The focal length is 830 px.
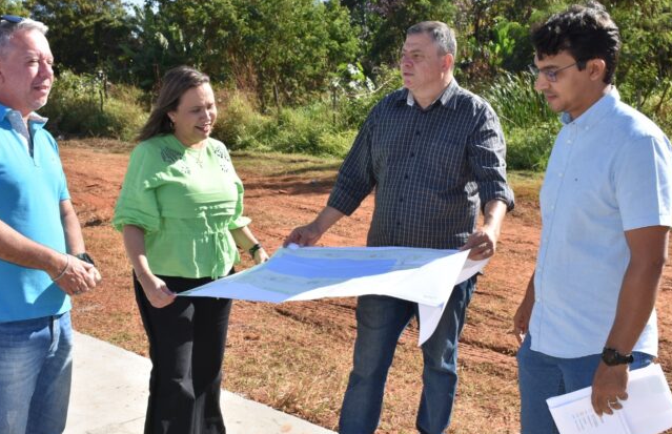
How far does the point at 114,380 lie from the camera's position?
498 cm

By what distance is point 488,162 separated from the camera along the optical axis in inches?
142

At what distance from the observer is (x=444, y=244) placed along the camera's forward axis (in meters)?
3.70

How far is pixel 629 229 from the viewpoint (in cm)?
234

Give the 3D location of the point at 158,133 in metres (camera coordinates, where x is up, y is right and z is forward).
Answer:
(0.36, -0.76, 3.55)

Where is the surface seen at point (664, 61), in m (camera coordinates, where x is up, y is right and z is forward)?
(2.72, 5.74, 14.62)

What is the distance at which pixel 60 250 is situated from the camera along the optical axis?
3.03 m

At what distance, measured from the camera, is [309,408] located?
185 inches

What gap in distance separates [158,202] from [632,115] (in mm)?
1905

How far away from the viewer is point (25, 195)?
9.25ft

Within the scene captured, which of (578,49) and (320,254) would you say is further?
(320,254)

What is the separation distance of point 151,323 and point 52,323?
1.82 ft

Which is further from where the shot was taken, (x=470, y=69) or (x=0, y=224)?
(x=470, y=69)

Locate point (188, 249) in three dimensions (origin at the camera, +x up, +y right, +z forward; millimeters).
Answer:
(-136, -615, 3472)

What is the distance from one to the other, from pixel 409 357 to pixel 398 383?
501 mm

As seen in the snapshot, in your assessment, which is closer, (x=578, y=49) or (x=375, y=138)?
(x=578, y=49)

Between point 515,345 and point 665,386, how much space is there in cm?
360

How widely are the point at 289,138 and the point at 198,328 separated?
1470 cm

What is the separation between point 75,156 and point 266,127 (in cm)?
426

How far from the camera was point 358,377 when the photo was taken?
12.1ft

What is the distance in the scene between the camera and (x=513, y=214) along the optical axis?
10623 millimetres

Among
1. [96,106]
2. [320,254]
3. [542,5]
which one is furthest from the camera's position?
[96,106]

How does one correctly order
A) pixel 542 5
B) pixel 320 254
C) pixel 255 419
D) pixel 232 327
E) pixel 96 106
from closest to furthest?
1. pixel 320 254
2. pixel 255 419
3. pixel 232 327
4. pixel 542 5
5. pixel 96 106
